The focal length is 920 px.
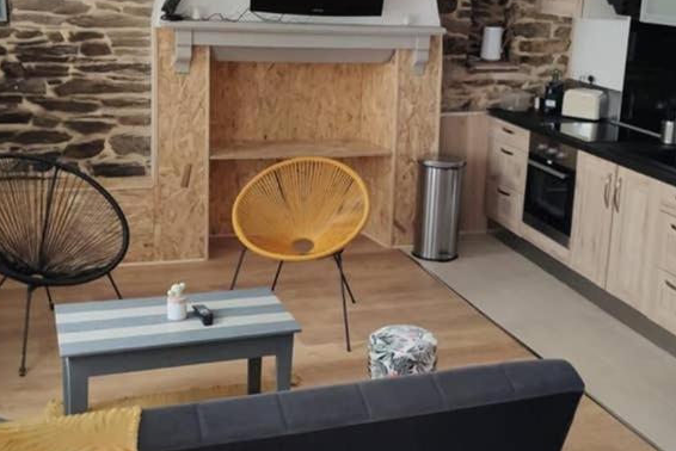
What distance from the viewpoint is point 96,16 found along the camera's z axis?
5.59 meters

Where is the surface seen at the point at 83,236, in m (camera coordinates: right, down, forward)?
(-1.40, 0.06, 5.18)

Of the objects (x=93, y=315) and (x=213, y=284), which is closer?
(x=93, y=315)

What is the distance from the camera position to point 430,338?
10.3ft

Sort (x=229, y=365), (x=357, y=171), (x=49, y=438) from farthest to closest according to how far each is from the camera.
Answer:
(x=357, y=171) > (x=229, y=365) > (x=49, y=438)

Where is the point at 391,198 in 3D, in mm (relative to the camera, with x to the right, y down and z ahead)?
(364, -185, 6265)

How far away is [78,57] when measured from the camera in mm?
5645

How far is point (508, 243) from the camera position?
6493 millimetres

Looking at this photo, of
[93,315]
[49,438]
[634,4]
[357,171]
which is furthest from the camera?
[357,171]

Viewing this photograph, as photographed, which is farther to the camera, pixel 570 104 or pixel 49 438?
pixel 570 104

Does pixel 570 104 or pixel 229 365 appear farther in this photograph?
pixel 570 104

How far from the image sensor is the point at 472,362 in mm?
4640

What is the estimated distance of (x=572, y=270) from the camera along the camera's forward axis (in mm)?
5653

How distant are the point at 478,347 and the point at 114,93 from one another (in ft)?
9.04

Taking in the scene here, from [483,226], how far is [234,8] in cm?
242

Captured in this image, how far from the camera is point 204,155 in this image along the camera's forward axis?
580cm

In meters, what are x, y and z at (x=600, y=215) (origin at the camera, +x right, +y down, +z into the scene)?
(1.51, -0.06, 5.23)

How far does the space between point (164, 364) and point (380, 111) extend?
3.13 metres

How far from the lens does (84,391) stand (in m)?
3.55

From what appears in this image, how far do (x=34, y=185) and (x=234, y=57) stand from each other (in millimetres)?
1439

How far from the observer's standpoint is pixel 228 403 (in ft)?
7.24

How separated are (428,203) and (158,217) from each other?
1.74 m

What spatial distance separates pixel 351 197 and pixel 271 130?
1.13 m
